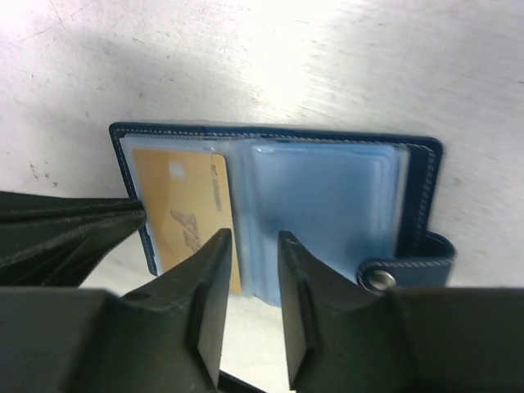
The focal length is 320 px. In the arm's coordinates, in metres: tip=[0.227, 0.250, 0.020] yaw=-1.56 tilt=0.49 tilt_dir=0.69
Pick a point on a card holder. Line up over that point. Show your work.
Card holder: pixel (408, 255)
Where the gripper would land: (260, 224)
Error right in the picture ~ 0.067 m
Error up in the picture ~ -0.002 m
Picture right, in the arm's axes = (cos(yaw), sin(yaw)) = (cos(-1.56), sin(-1.56)) = (0.011, -1.000)
Picture up, in the arm's axes = (-sin(yaw), cos(yaw)) = (1.000, 0.011)
Move = error right * picture right + error up * picture up = 0.067 * (0.011, -1.000) + (-0.002) * (1.000, 0.011) = (-0.001, -0.067) m
Target = tip + move = (0.227, 0.250) + (-0.001, -0.067) = (0.226, 0.183) m
Distance to move = sqrt((-0.001)**2 + (-0.067)**2) = 0.067 m
Lined up before the move (within 0.02 m)? 0.067 >= 0.02, so no
